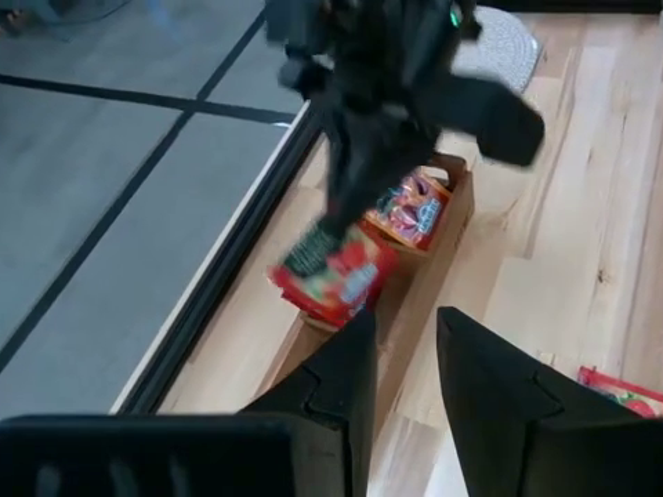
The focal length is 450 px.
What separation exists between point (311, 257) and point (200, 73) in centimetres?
227.8

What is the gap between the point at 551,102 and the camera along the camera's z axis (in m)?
0.422

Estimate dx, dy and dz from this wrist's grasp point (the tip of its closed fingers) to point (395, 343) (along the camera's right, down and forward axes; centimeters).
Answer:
(2.4, 4.3, 18.9)

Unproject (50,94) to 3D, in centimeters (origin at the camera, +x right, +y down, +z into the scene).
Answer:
(-156.8, -86.3, 263.5)

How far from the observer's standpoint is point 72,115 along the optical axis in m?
2.452

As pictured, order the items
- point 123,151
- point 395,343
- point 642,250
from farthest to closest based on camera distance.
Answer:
1. point 123,151
2. point 642,250
3. point 395,343

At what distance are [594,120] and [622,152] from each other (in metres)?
0.044

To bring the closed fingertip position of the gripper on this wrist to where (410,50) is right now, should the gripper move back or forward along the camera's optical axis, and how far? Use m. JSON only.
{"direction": "forward", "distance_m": 0.125}

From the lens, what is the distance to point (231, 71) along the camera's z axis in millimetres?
2221

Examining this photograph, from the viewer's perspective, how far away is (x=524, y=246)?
13.96 inches

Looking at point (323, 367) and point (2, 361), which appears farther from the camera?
point (2, 361)

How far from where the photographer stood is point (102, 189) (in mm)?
2034

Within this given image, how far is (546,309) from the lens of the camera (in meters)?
0.322

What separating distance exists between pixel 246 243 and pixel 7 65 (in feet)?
11.158

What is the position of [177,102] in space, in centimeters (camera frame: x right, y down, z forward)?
(-73.6, -70.2, 222.3)

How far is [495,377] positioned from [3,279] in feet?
7.532

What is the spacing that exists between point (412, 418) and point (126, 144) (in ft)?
7.198

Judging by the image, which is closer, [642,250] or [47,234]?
[642,250]

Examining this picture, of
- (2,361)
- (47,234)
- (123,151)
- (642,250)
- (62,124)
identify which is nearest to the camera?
(642,250)

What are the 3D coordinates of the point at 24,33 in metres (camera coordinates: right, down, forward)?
(-2.052, -1.441, 3.173)

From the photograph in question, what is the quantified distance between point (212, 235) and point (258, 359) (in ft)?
4.452

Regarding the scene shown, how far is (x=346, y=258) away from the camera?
1.025 ft

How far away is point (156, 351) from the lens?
0.394 m

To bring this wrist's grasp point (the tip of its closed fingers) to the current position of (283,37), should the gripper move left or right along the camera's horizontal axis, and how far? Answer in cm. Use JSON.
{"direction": "left", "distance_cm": 4.3}

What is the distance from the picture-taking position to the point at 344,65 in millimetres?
255

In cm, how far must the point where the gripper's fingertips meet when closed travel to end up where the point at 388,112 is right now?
16.5

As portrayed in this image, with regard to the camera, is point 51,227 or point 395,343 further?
point 51,227
